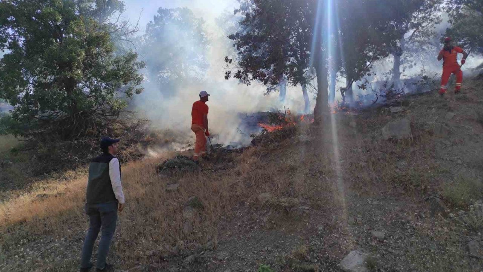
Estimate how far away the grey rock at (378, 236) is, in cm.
401.2
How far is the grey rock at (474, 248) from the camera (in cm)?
358.6
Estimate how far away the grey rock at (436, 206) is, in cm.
436.3
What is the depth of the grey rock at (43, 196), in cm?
706.2
